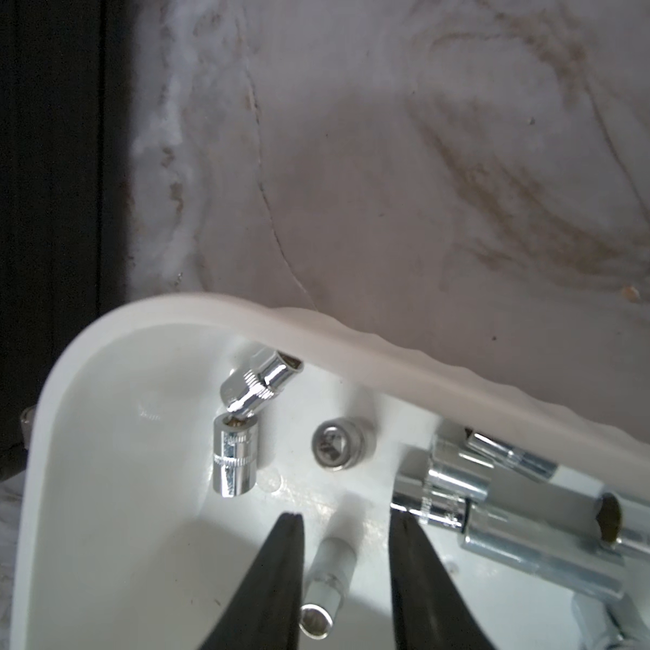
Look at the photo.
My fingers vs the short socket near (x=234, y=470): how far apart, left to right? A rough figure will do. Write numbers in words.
left four centimetres
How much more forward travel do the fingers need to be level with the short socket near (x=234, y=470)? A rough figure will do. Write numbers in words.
four centimetres
